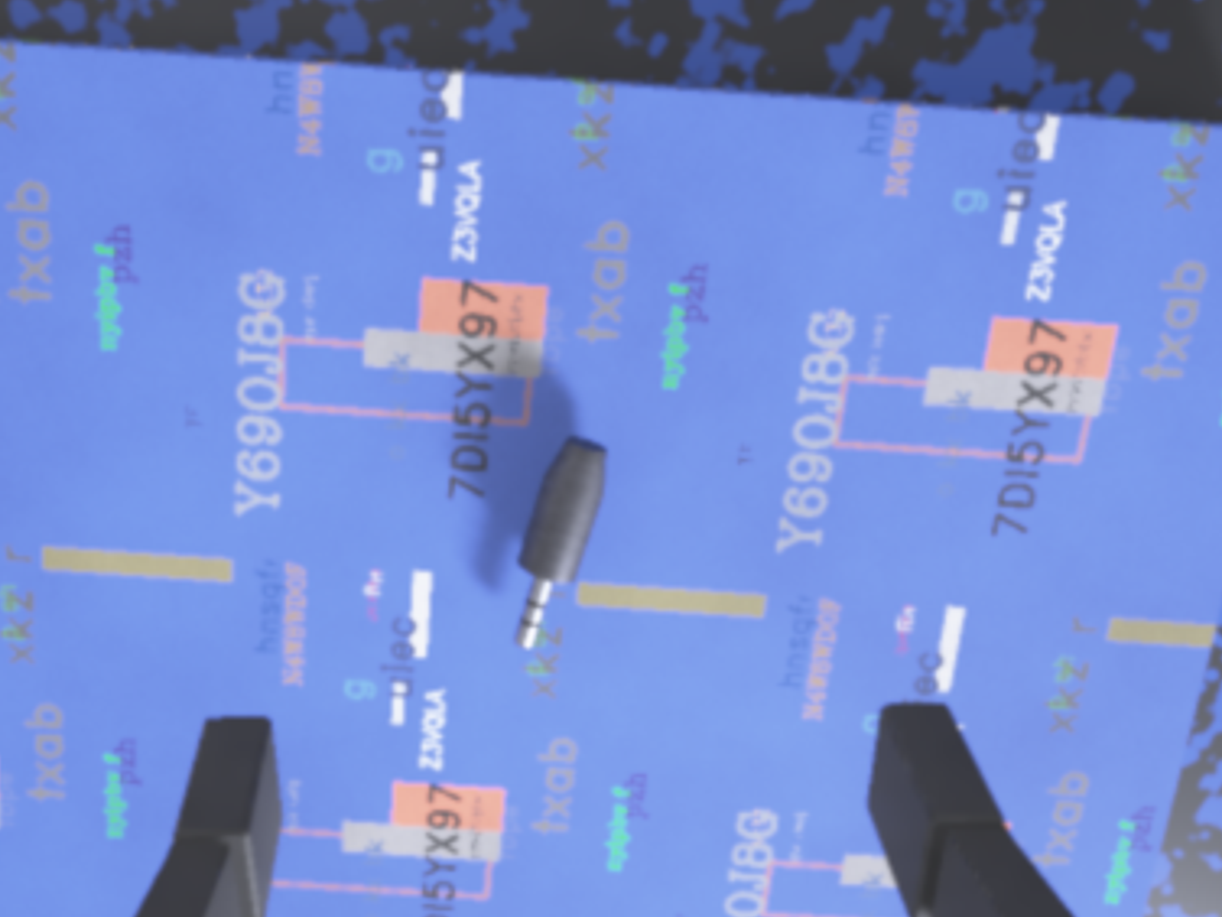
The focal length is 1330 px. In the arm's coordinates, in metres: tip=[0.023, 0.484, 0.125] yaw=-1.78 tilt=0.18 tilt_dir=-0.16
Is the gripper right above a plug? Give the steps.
Plug: pixel (560, 528)
Going straight down, the gripper lands at: (553, 578)
Error right in the picture: about 0.001 m
Error up in the picture: about 0.010 m
Picture right, in the arm's axes = (cos(yaw), sin(yaw)) = (cos(-1.78), sin(-1.78)) = (-0.208, -0.978)
Picture up, in the arm's axes = (-sin(yaw), cos(yaw)) = (0.978, -0.208)
Move = error right * picture right + error up * picture up = 0.001 * (-0.208, -0.978) + 0.010 * (0.978, -0.208) = (0.010, -0.003) m
Goal = tip + move = (0.023, 0.484) + (0.010, -0.003) = (0.033, 0.481) m
Distance to move = sqrt(0.010^2 + (-0.003)^2) = 0.010 m
Lined up (within 0.02 m)? 0.010 < 0.02, so yes
